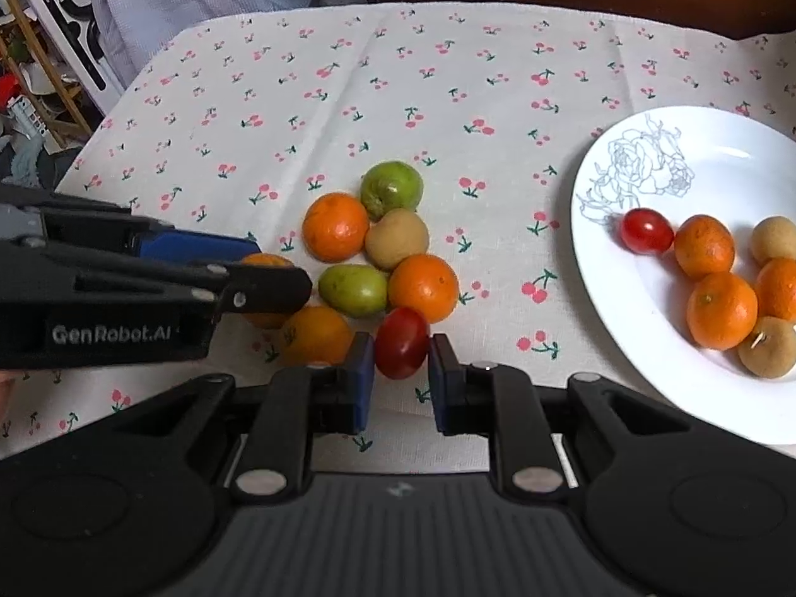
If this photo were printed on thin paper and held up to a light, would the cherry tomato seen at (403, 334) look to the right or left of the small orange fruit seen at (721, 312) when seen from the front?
left

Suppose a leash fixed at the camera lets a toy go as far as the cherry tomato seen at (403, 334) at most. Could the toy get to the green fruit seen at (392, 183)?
no

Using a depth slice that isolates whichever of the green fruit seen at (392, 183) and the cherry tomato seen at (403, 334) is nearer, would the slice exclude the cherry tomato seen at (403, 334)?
no

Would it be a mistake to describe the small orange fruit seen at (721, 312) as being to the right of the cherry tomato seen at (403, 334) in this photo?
no

